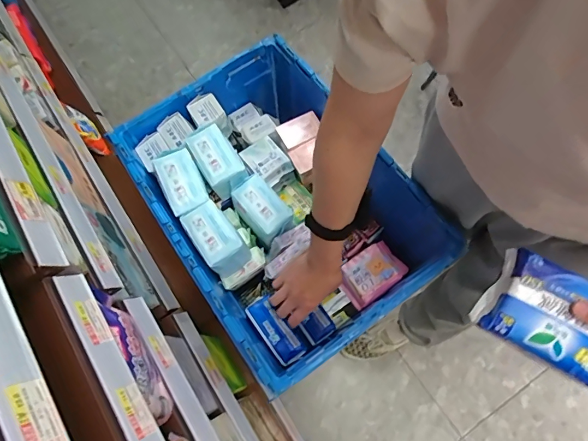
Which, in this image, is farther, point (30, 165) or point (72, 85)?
point (72, 85)

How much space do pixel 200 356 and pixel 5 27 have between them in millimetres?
1162

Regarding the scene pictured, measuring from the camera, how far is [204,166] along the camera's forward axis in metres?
0.766

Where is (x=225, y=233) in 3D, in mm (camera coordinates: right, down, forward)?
(-121, 23, 726)

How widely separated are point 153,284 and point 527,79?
0.895 meters

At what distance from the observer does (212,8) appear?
5.479 feet

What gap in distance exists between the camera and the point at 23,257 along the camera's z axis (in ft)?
1.698

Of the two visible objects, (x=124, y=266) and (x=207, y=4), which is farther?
(x=207, y=4)

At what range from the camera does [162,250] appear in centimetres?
131.2

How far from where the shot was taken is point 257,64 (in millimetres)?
917

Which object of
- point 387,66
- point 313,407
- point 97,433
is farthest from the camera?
point 313,407

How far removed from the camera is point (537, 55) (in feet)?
0.940

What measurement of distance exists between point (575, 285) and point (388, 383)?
1034mm

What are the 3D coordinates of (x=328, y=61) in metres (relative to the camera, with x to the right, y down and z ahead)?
(0.139, -0.641, 1.672)

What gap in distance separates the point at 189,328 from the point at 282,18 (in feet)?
5.143

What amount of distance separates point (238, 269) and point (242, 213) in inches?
4.37

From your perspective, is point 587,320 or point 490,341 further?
point 490,341

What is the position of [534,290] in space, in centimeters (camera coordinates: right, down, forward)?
(25.5, 7.4, 43.9)

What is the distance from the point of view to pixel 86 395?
21.28 inches

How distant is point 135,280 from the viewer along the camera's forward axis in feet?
3.088

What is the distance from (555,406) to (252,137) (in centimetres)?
126.1

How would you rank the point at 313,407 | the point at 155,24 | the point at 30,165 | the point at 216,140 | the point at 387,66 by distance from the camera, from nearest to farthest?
the point at 387,66 → the point at 30,165 → the point at 216,140 → the point at 313,407 → the point at 155,24

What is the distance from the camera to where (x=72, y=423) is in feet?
1.694
